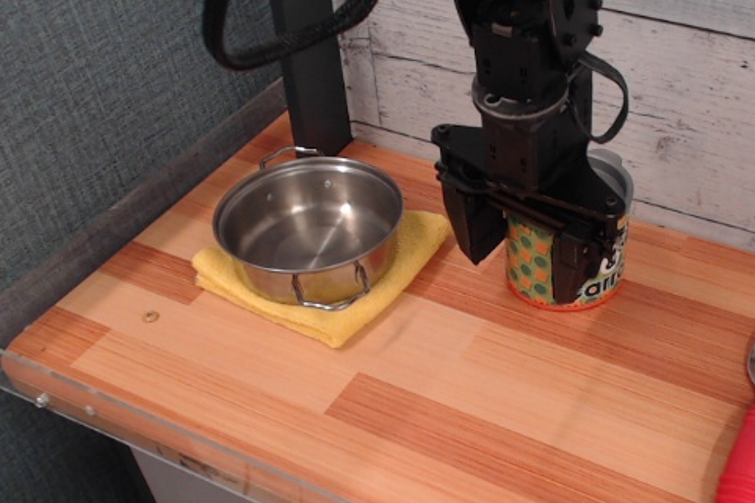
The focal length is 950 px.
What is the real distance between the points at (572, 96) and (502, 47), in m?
0.05
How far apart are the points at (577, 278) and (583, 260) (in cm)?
1.2
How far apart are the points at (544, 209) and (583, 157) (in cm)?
2.9
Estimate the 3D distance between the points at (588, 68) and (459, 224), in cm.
10.1
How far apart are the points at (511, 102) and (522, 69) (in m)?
0.02
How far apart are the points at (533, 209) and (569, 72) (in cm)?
7.6
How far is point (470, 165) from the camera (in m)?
0.43
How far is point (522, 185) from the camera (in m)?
0.42
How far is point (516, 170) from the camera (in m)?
0.41
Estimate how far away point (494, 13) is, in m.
0.36
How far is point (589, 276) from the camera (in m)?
0.46
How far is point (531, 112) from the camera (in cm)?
37.9
